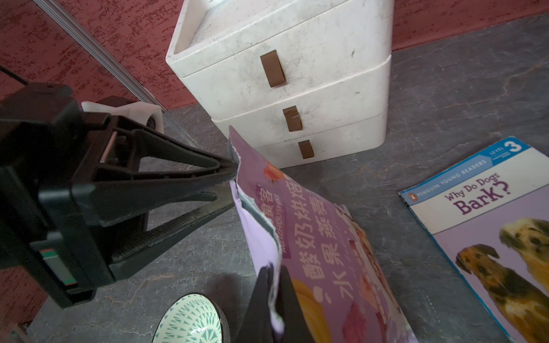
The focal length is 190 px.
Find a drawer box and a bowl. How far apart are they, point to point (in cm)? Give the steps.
Drawer box: pixel (326, 59), depth: about 22.8 cm
Bowl: pixel (190, 323), depth: about 29.4 cm
Difference in the image plane: about 39.1 cm
Depth difference = 29.4 - 22.8 = 6.6 cm
Total distance = sqrt(difference in the image plane^2 + depth difference^2) = sqrt(39.1^2 + 6.6^2) = 39.7 cm
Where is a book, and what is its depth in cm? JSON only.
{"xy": [476, 214], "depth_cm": 23.8}
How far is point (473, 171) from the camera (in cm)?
25.6
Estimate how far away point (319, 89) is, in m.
0.257
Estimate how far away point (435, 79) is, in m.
0.370
